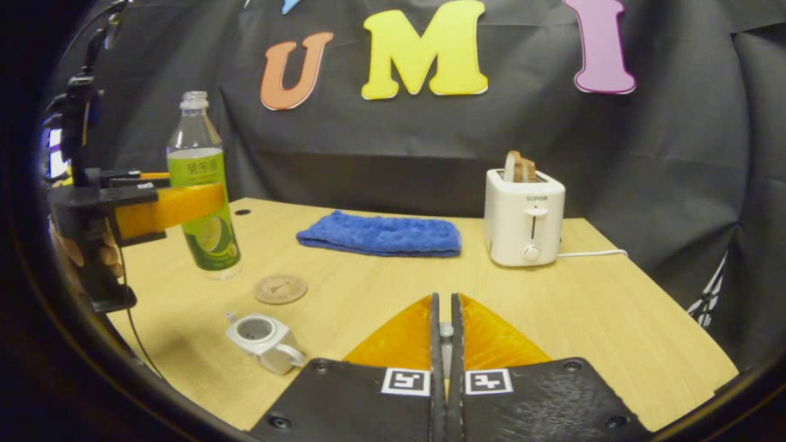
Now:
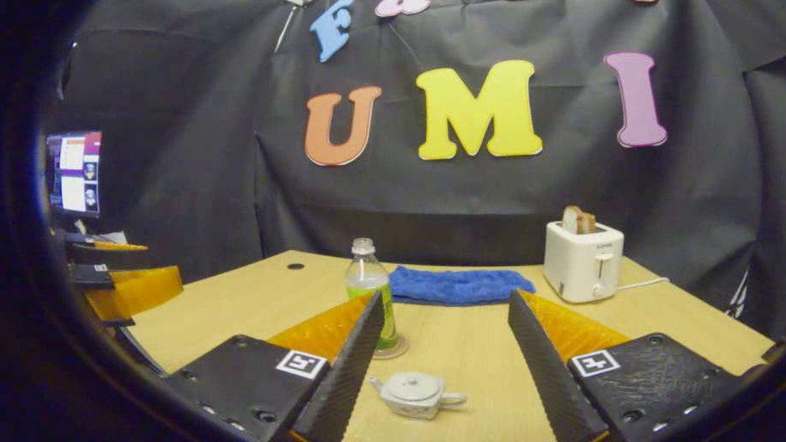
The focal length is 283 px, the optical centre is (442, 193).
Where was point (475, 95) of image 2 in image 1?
[420, 33]
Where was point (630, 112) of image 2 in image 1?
[590, 55]
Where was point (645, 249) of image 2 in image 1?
[605, 213]
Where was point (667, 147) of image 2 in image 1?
[636, 99]
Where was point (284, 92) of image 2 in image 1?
[247, 45]
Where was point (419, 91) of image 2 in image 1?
[366, 33]
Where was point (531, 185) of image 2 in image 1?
[475, 127]
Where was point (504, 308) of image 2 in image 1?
[421, 258]
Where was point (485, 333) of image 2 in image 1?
[387, 288]
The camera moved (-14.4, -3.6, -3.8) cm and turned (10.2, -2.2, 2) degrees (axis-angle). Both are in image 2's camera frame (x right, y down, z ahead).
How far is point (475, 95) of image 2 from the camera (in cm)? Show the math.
Match in image 1: (420, 33)
Lens distortion: too large to triangulate
Depth ≈ 78.6 cm
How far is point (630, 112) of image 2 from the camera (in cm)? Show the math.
Match in image 1: (590, 55)
Lens distortion: too large to triangulate
Depth ≈ 62.6 cm
